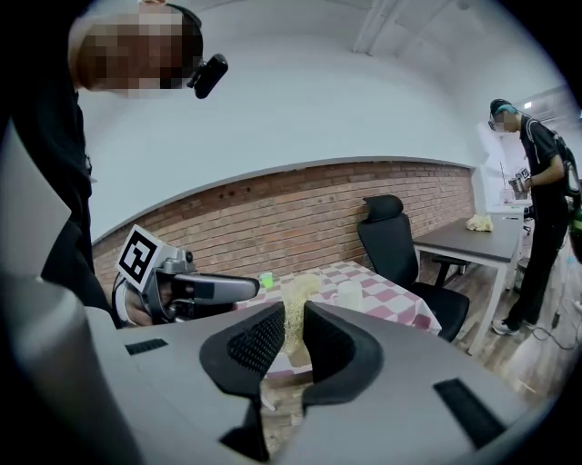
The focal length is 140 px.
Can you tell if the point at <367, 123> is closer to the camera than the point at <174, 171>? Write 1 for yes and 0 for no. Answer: 0
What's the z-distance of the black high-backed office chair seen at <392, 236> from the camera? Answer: Its depth is about 82.7 cm.
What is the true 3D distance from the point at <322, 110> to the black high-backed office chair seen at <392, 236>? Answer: They're about 98.8 cm apart.
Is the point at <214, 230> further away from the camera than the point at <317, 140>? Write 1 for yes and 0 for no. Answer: 1
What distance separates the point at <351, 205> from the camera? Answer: It's roughly 94.3 cm from the lens.
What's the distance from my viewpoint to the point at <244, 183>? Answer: Approximately 87.1 cm.
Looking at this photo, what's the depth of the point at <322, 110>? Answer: It's about 73.1 cm away.
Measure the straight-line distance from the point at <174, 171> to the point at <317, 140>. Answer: 93.6 cm
